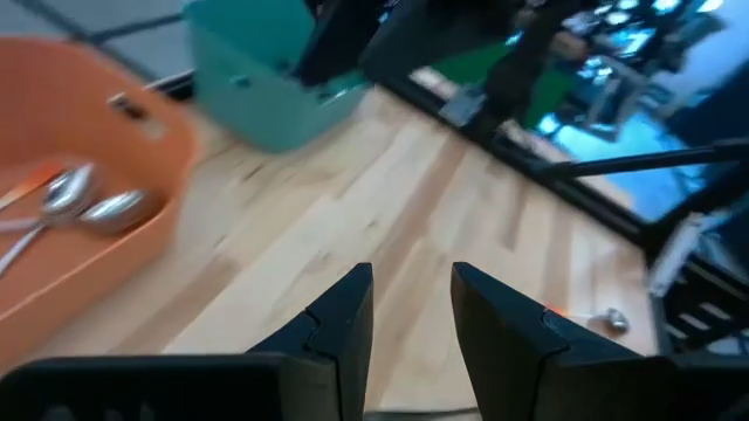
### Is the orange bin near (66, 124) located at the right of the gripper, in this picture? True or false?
False.

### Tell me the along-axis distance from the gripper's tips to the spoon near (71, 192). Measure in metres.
Still 0.221 metres.

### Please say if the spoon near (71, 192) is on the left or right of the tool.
Hmm, left.

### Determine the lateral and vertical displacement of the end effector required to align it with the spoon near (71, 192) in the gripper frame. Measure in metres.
It's 0.282 metres left and 0.040 metres down.

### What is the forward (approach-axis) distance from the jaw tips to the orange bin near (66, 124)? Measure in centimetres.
The orange bin near (66, 124): 25.5 centimetres.

